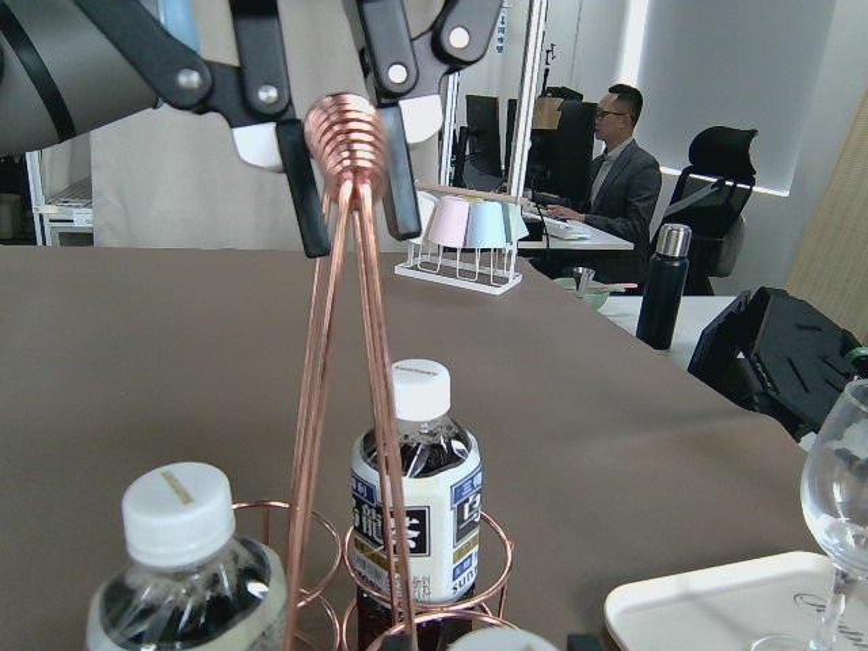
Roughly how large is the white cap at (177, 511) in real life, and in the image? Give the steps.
True size ≈ 3.1 cm
Opposite edges: (170, 465), (185, 563)
Size in pixels = √((185 − 170)² + (563 − 465)²) = 99 px
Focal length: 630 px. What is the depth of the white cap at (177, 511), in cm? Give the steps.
Depth = focal length × true size ÷ size in pixels = 630 × 3.1 ÷ 99 = 19.7 cm
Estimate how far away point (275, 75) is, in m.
0.16
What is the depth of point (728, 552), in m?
0.52
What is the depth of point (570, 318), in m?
1.07
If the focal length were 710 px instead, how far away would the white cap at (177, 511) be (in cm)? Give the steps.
Depth = focal length × true size ÷ size in pixels = 710 × 3.1 ÷ 99 = 22.2 cm
